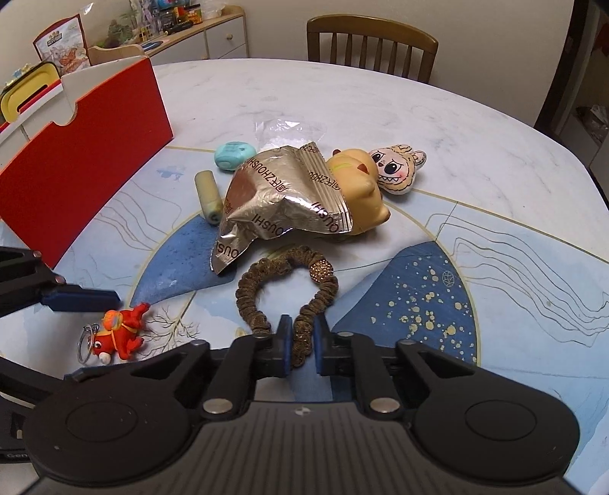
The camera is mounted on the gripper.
which nearer the point at (355, 217) vs the point at (226, 95)	The point at (355, 217)
nearer the camera, the point at (420, 230) or the point at (421, 90)	The point at (420, 230)
the point at (86, 254) camera range	20.1 centimetres
